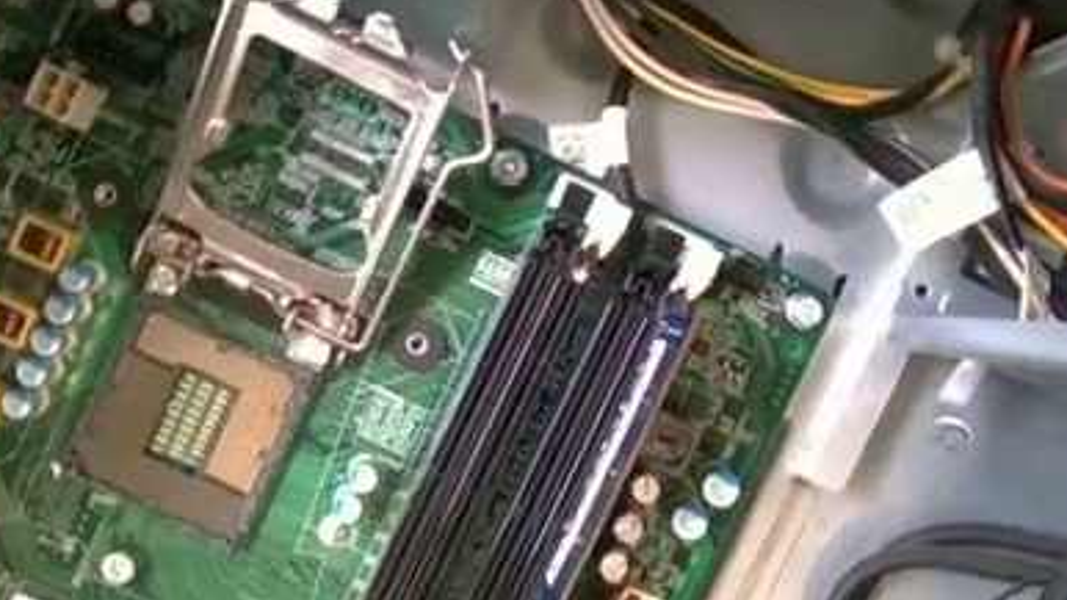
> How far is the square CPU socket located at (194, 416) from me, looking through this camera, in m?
Approx. 0.238 metres
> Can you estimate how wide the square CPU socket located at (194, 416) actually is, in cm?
Approx. 4.0 centimetres
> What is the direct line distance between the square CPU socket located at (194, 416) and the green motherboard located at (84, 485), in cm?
Approx. 2.9 centimetres
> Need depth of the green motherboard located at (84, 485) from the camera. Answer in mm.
Approx. 239 millimetres
